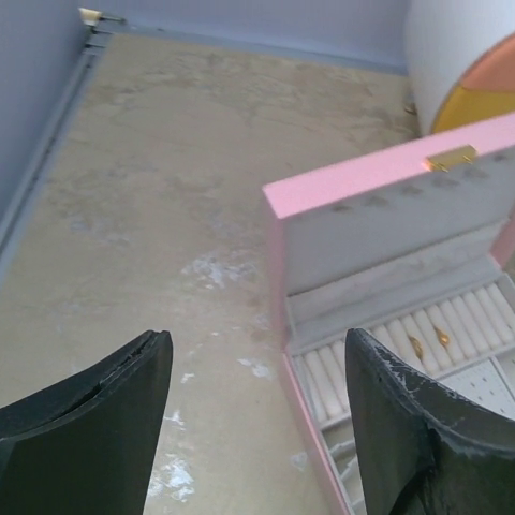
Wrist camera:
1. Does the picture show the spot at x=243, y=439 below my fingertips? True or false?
True.
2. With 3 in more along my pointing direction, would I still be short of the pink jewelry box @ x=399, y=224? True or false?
true
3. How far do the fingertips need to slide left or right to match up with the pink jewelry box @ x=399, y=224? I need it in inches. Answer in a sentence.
To be in line with the pink jewelry box @ x=399, y=224, the fingertips should slide 3.8 in right.
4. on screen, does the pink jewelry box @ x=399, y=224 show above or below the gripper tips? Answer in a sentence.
The pink jewelry box @ x=399, y=224 appears above the gripper tips in the camera image.
